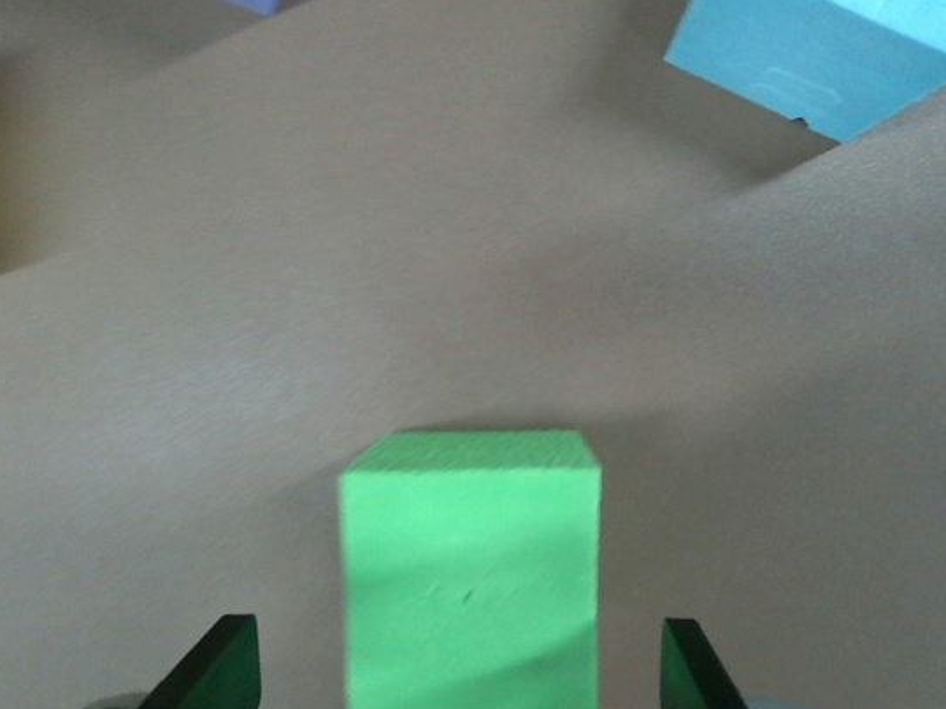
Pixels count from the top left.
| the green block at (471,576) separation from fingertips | 2.1 cm |
